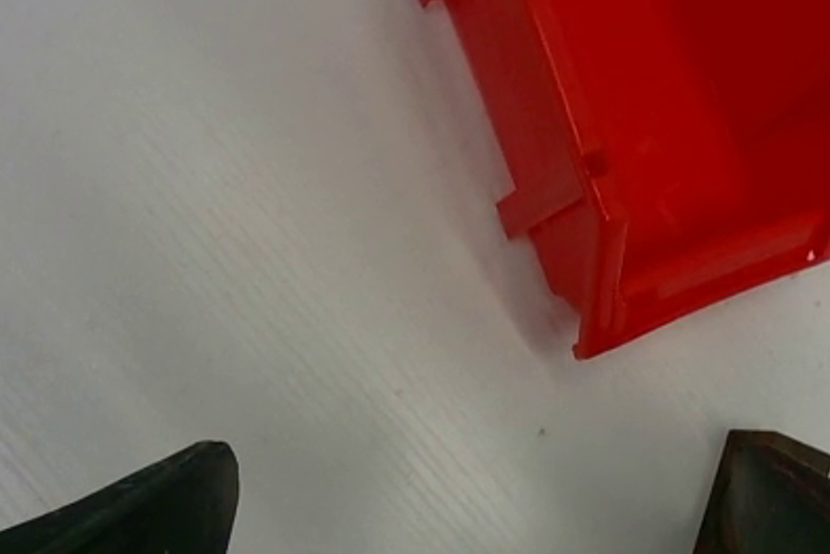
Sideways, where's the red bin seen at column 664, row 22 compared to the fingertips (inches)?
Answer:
Just about 2.7in right.
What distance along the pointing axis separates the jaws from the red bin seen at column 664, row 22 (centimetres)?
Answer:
About 24.3cm.
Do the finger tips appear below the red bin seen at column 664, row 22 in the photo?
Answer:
Yes.
